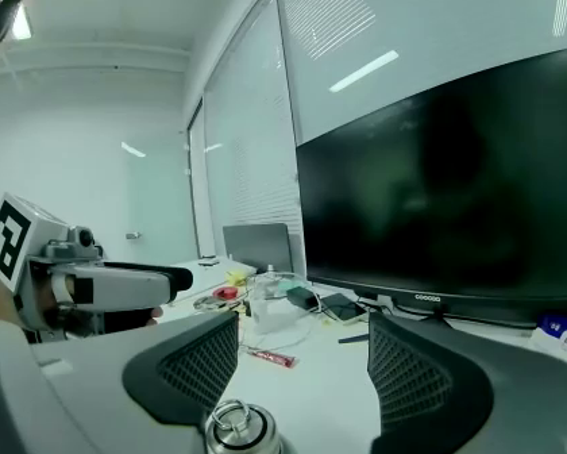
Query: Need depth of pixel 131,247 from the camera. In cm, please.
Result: approximately 215.2 cm
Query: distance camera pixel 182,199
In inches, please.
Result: approximately 95.8 in
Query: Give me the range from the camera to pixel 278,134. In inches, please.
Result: approximately 32.1 in
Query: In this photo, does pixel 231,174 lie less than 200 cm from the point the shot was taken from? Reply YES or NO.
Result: YES
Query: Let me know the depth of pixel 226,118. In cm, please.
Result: approximately 128.3 cm
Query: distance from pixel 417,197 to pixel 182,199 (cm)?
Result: approximately 262.7 cm
